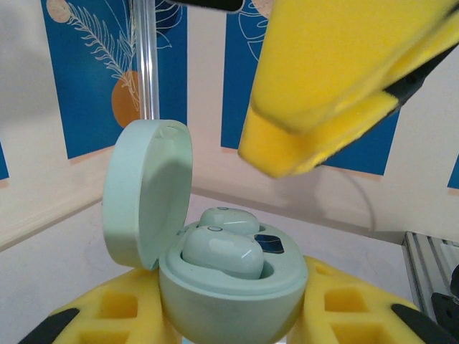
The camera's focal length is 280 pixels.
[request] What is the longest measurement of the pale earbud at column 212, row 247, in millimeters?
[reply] It measures roughly 19 mm.
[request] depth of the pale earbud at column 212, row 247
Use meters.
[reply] The depth is 0.07 m.
